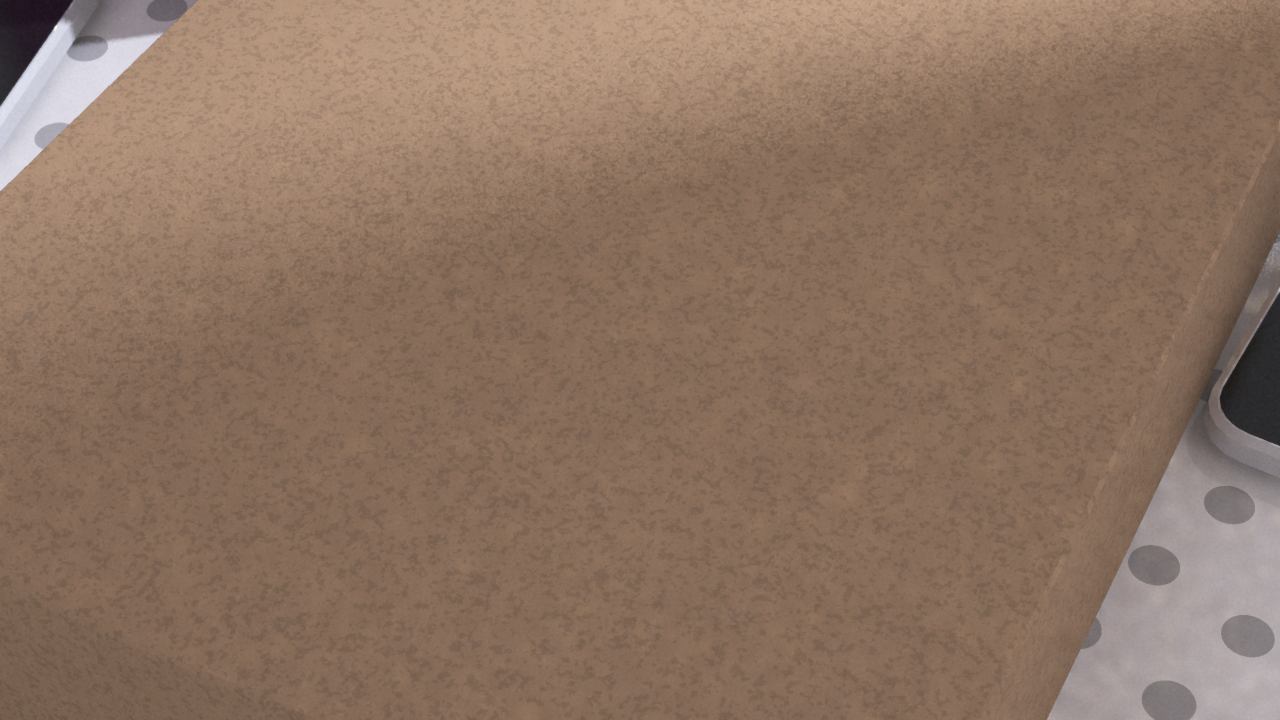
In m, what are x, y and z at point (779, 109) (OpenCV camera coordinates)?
(0.027, -0.049, 0.463)

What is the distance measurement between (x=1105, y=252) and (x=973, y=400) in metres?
0.046

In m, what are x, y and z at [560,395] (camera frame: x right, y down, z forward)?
(-0.014, 0.006, 0.411)

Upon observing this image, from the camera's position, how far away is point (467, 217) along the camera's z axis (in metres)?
0.443

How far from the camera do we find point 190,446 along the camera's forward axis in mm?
404

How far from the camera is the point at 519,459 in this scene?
401 mm

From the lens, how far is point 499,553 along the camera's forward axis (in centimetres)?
38.7

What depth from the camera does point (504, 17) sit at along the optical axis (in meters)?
0.484

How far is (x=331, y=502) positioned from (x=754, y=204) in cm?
10.3

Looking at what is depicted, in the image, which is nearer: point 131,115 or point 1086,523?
point 1086,523

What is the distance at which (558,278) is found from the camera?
0.431 meters

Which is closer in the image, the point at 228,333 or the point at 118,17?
the point at 228,333

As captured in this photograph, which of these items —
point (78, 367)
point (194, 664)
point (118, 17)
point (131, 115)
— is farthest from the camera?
point (118, 17)

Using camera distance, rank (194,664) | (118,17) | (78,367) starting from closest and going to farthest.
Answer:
(194,664), (78,367), (118,17)

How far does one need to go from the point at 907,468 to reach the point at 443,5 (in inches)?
6.00

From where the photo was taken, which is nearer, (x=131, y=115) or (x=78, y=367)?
(x=78, y=367)

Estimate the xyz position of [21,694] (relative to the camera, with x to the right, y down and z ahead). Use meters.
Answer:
(-0.106, 0.057, 0.408)

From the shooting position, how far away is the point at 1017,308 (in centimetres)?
42.5

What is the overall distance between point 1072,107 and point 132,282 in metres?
0.183

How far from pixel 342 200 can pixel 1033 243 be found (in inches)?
5.07

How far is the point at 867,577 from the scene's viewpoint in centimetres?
38.3

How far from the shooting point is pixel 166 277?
0.432m

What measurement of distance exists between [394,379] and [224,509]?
0.039 meters
